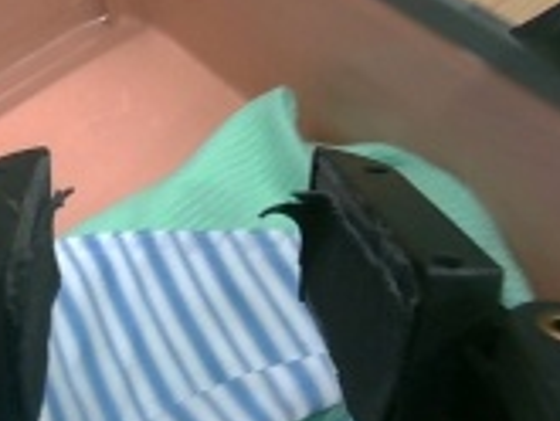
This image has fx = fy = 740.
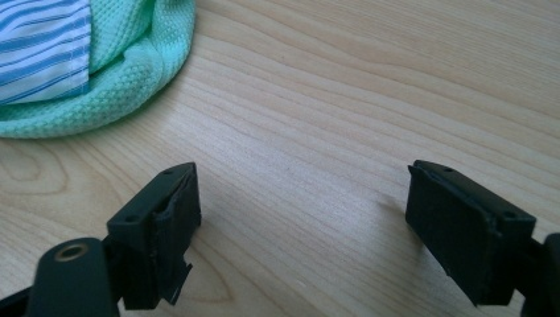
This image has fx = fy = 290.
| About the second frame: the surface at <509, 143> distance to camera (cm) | 11.9 |
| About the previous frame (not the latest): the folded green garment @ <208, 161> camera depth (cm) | 23.9 |
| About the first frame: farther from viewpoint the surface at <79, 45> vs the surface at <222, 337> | surface at <79, 45> |
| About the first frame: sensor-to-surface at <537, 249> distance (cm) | 21.6 |
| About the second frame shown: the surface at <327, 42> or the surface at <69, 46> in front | surface at <69, 46> |
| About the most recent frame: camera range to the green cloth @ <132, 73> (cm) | 11.7 |
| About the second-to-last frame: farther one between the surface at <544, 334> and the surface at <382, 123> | surface at <382, 123> |
